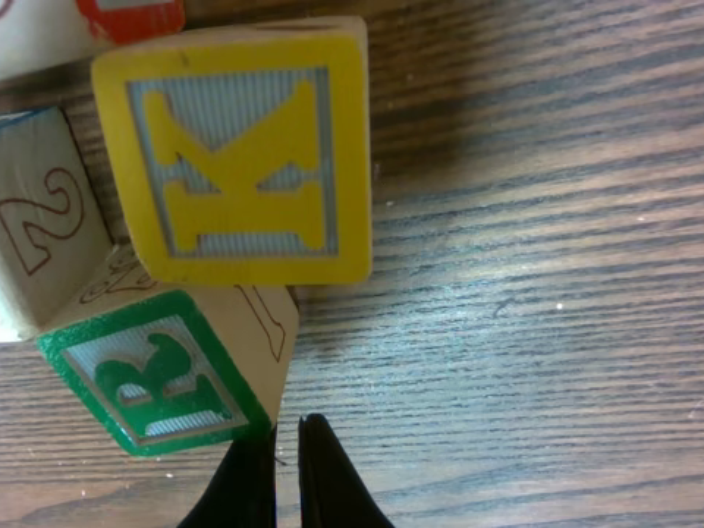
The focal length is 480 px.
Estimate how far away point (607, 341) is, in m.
0.096
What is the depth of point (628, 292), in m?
0.090
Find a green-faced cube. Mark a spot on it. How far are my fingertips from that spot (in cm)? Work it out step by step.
Where the fingertips would meet: pixel (298, 437), depth ≈ 9.5 cm
Green-faced cube: pixel (167, 352), depth ≈ 7.2 cm
Ahead = object depth − fingertip depth = 7.2 − 9.5 = -2.3 cm
Right of the fingertips ≈ -2.0 cm
Down from the fingertips ≈ -2.1 cm
Total distance = √(ahead² + right² + down²) = √((-2.3)² + (-2.0)² + (-2.1)²) = 3.7 cm
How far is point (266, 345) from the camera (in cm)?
8.3
